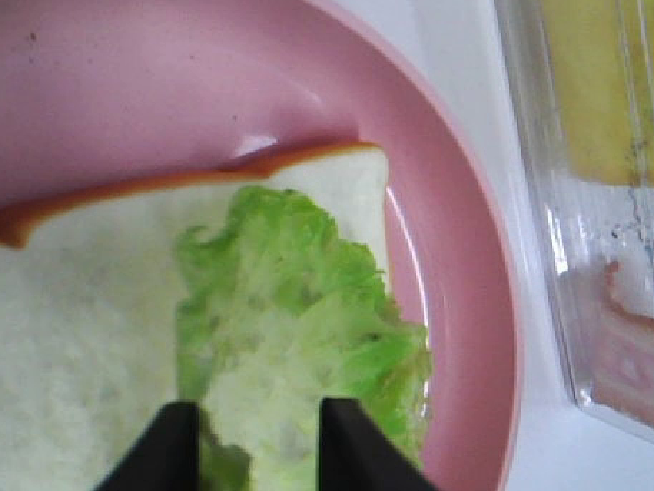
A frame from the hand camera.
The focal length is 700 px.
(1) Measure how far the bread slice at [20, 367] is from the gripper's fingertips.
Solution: around 5.9 cm
